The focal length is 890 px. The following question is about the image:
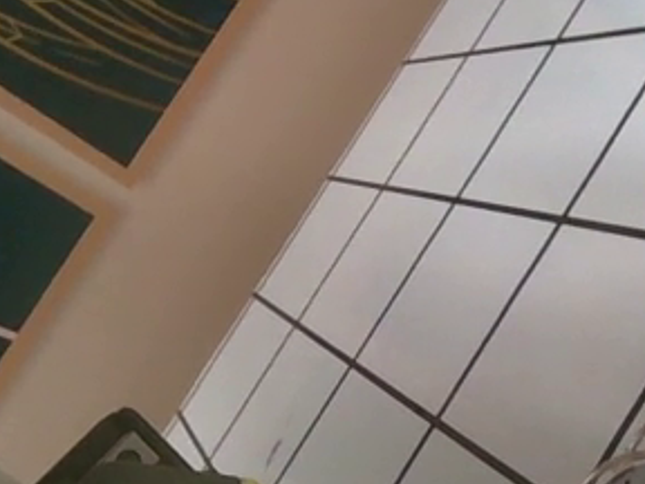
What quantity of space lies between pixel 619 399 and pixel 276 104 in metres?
0.486

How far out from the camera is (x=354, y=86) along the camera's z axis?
733 mm

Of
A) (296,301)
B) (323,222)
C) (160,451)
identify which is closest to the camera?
(160,451)

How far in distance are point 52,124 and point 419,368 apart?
395mm

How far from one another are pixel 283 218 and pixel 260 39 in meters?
0.138

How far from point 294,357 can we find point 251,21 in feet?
0.994

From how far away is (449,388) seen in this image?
1.200 feet

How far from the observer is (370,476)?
377 millimetres

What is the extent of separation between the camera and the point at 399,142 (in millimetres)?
576

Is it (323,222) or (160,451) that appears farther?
(323,222)

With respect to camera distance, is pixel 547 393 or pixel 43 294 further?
pixel 43 294

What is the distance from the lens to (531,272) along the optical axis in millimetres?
364

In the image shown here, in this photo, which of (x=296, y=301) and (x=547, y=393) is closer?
(x=547, y=393)

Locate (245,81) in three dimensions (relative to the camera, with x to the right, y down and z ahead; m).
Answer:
(-0.057, -0.122, 0.712)

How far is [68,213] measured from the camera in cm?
68.6

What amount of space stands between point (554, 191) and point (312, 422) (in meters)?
0.172

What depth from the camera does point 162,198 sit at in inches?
27.68

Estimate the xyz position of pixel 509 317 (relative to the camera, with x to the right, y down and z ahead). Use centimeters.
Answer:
(7.7, 3.1, 36.0)

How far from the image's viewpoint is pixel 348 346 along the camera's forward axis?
0.470 m

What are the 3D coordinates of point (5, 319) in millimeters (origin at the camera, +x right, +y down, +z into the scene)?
(-232, 59, 681)

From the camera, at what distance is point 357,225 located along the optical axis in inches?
21.86

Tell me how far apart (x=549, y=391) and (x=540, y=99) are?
0.189 m

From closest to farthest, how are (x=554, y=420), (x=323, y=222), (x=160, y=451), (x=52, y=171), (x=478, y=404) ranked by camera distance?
(x=160, y=451), (x=554, y=420), (x=478, y=404), (x=323, y=222), (x=52, y=171)
